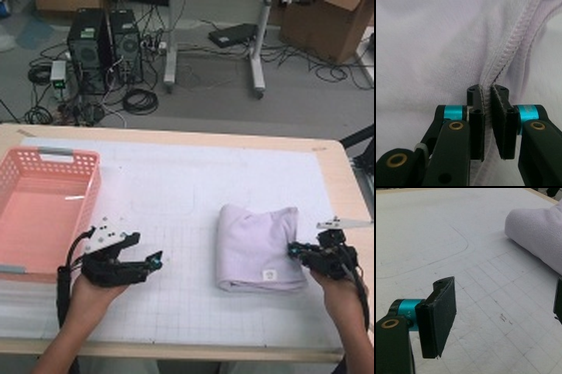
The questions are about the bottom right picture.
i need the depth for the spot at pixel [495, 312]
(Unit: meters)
0.177 m.
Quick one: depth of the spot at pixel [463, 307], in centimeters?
17.8 cm.
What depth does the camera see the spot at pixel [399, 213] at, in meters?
0.304 m.
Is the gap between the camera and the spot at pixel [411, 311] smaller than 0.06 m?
No.
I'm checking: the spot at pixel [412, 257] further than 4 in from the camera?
Yes.
